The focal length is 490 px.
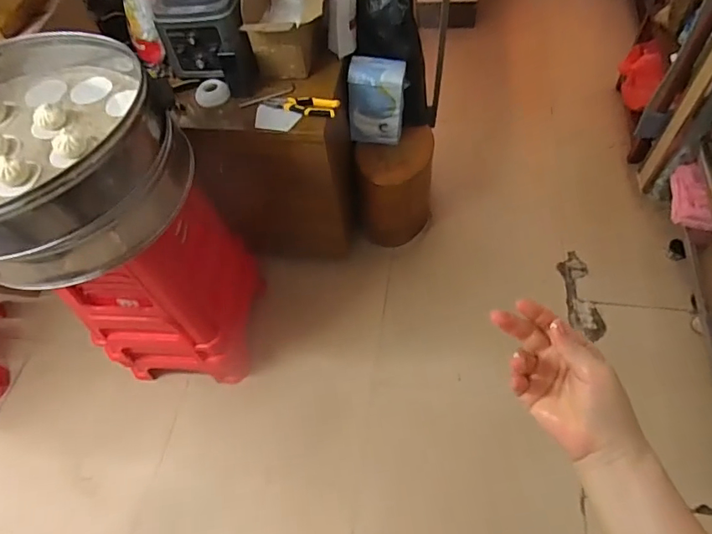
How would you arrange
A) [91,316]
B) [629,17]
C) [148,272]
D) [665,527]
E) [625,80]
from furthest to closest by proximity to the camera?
[629,17] > [625,80] > [91,316] > [148,272] > [665,527]

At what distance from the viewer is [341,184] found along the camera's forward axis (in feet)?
5.017

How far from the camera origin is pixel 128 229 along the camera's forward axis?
3.233 ft

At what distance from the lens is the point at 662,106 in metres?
1.631

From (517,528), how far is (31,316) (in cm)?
171.2

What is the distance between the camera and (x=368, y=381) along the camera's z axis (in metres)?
1.566

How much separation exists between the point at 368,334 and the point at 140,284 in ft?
2.503

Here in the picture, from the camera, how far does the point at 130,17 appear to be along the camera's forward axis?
1268mm

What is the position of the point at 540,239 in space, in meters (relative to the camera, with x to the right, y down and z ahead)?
(0.666, -0.098, 1.748)

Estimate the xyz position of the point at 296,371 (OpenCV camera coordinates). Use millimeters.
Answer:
(-194, 343, 1596)

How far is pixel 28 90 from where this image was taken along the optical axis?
1.031 metres

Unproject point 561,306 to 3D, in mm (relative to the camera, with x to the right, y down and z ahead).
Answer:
(677, 131, 1596)

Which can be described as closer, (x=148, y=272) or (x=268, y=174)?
(x=148, y=272)

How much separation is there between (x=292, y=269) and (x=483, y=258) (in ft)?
2.236

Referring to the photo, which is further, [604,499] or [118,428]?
[118,428]

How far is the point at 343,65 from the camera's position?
1.335 m

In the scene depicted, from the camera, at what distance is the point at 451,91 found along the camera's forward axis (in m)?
2.070

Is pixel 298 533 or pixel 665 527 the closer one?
pixel 665 527

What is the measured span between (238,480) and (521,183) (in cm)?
143.2

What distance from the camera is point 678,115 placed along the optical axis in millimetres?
1567

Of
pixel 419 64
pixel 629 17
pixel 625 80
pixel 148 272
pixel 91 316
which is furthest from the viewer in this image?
pixel 629 17

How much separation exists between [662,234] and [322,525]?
4.769 feet

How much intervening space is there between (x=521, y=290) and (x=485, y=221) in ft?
0.985
